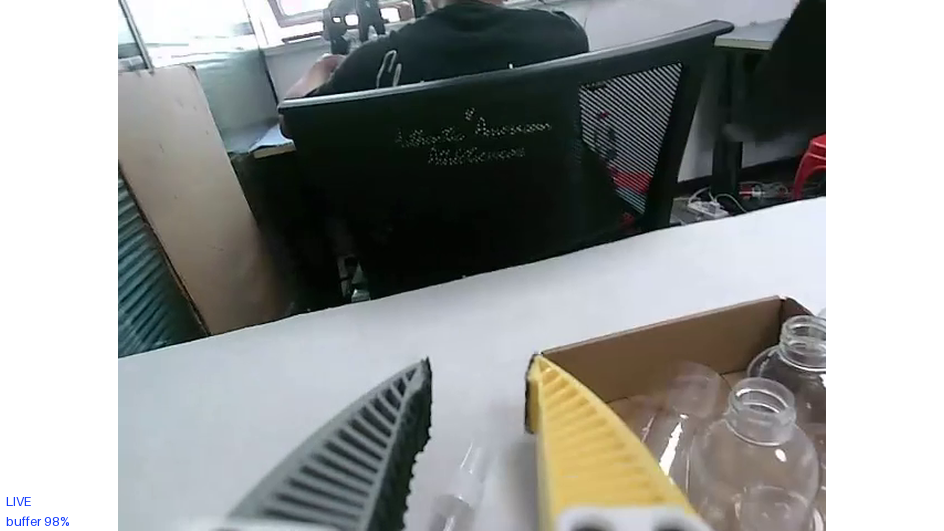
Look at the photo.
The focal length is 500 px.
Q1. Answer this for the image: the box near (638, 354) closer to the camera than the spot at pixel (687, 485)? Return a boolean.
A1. false

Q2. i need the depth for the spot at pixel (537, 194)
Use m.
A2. 0.612

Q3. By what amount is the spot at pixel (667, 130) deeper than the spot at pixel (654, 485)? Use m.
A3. 0.533

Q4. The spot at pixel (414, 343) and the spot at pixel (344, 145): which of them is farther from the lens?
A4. spot at pixel (344, 145)

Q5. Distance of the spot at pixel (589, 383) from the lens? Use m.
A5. 0.323

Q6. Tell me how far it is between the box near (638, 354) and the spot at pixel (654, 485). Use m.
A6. 0.246

